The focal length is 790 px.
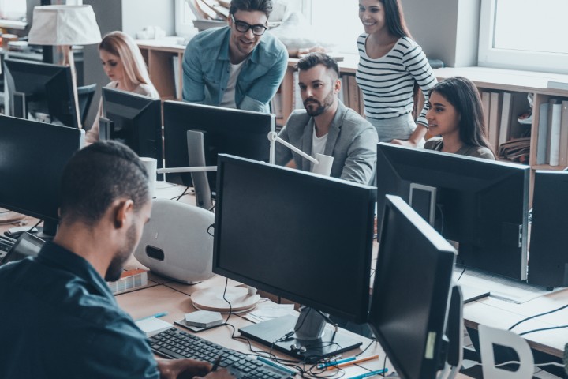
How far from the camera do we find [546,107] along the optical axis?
3553 mm

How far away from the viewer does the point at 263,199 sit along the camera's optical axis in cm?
196

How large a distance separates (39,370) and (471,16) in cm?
332

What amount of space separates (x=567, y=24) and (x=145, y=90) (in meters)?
2.13

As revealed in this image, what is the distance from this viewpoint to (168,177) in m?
3.02

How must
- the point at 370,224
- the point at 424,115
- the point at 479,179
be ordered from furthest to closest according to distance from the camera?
the point at 424,115
the point at 479,179
the point at 370,224

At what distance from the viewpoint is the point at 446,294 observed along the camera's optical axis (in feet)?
4.48

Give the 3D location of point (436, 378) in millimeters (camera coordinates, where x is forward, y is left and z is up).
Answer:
(1490, -287, -356)

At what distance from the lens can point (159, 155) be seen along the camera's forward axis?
2959 millimetres

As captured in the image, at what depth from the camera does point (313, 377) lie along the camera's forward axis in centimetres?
182

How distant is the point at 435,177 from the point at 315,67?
44.3 inches

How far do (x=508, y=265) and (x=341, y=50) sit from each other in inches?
116

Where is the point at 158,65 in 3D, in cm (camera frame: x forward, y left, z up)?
(538, 85, 84)

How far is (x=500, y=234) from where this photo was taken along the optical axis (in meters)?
2.13

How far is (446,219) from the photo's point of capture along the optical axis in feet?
7.18

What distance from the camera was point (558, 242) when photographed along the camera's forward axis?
217cm

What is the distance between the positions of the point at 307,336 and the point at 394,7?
1.99 metres

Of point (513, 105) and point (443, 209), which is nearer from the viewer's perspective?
point (443, 209)

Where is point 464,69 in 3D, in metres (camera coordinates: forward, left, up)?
(4.10, -0.93, 0.62)

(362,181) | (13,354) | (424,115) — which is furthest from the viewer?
(424,115)

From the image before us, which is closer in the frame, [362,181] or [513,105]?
[362,181]

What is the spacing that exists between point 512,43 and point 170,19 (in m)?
2.72

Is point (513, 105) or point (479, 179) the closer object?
point (479, 179)
